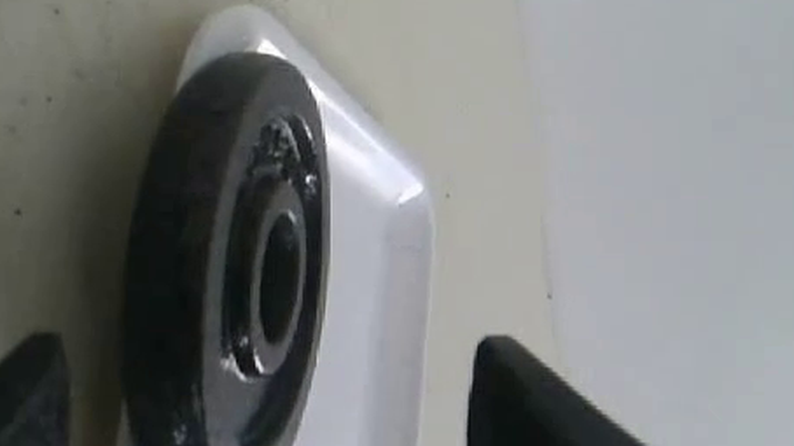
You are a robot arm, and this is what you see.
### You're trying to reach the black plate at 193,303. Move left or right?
left

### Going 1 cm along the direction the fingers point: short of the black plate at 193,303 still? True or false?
true

